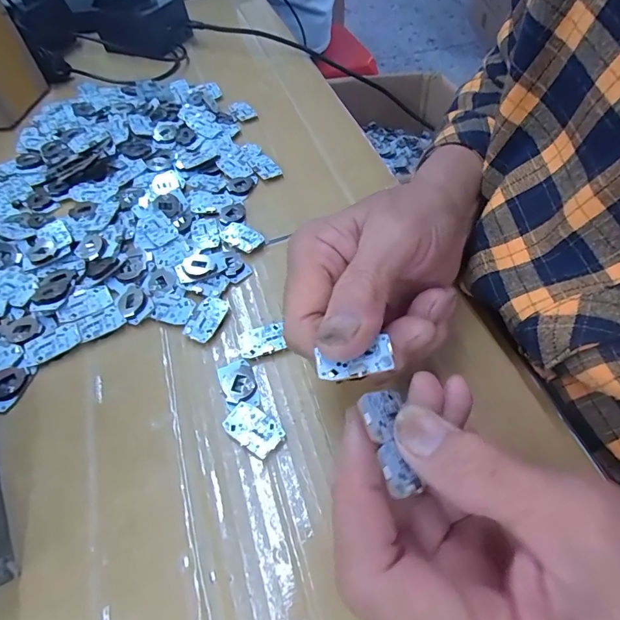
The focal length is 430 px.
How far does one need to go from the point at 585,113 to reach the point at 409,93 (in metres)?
0.631

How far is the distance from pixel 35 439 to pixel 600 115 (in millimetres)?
323

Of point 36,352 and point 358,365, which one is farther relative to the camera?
point 36,352

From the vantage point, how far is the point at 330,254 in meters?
0.191

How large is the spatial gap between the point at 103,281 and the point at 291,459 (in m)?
0.166

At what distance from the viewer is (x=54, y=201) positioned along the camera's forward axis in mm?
333

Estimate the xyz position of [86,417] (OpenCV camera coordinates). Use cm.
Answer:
(-11.6, 5.5, 24.1)

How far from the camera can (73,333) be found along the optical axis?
0.264 metres

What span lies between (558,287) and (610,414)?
0.213ft

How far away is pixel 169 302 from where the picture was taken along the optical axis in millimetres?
271

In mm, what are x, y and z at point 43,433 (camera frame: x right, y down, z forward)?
(-136, 62, 240)

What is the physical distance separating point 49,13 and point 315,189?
39.7 centimetres

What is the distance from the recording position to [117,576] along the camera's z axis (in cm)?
19.9

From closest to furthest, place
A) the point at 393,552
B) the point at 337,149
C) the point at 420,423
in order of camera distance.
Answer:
the point at 393,552 → the point at 420,423 → the point at 337,149

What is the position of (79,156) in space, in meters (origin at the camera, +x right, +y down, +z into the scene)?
(-0.179, -0.122, 0.344)

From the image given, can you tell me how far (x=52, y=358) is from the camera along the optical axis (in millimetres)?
257

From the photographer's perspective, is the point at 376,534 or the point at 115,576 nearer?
the point at 376,534

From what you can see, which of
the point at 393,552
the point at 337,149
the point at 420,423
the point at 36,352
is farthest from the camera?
the point at 337,149

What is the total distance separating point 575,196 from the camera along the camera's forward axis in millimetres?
196

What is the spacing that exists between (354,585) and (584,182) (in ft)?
0.643

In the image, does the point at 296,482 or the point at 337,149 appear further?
the point at 337,149

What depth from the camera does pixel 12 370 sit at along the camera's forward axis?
0.254 metres

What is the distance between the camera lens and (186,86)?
402mm
